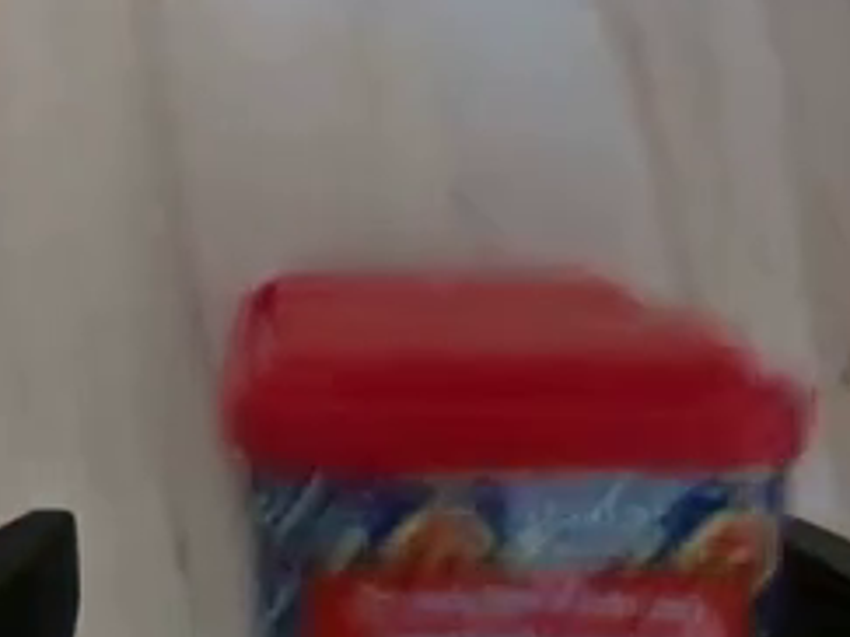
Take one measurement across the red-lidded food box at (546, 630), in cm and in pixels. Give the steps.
Physical size ≈ 3.9 cm
Edge pixels: (260, 630), (753, 630)
Size in pixels = 753 - 260 = 493 px
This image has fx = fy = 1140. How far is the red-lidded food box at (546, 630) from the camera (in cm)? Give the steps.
Depth = focal length × physical size / size in pixels = 1140 × 3.9 / 493 = 9.0 cm
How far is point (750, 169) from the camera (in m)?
0.149
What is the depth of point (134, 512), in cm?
15.5
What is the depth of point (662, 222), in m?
0.150
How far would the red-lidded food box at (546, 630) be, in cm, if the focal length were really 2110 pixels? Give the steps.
Depth = focal length × physical size / size in pixels = 2110 × 3.9 / 493 = 16.7 cm
